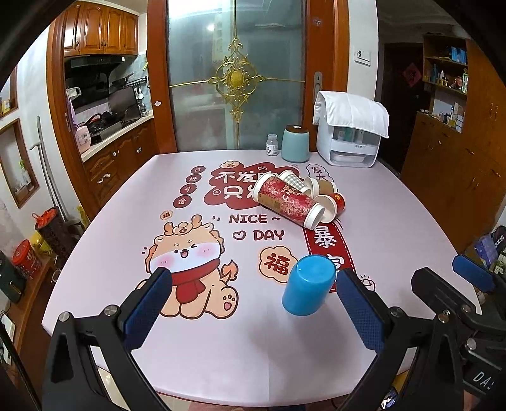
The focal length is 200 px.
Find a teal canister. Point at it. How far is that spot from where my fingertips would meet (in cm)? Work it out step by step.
Where the fingertips would meet: at (251, 265), depth ≈ 13.1 cm
Teal canister: at (295, 144), depth ≈ 70.0 cm
Ahead = object depth − fingertip depth = 70.0 − 13.1 = 56.9 cm
Right of the fingertips ≈ 16.7 cm
Down from the fingertips ≈ -30.3 cm
Total distance = √(ahead² + right² + down²) = √(56.9² + 16.7² + (-30.3)²) = 66.6 cm
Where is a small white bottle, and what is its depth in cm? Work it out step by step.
Pixel: (272, 144)
Edges: (272, 133), (272, 156)
Apparent size = 156 − 133 = 23 px
Actual size ≈ 9.5 cm
Distance = focal length × actual size ÷ apparent size = 200 × 9.5 ÷ 23 = 82.6 cm
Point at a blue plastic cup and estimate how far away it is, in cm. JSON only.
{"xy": [308, 285], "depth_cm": 23.9}
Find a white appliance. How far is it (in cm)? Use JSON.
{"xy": [349, 133], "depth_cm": 66.3}
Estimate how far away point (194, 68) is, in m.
0.646
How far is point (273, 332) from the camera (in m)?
0.272
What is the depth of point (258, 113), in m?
0.802
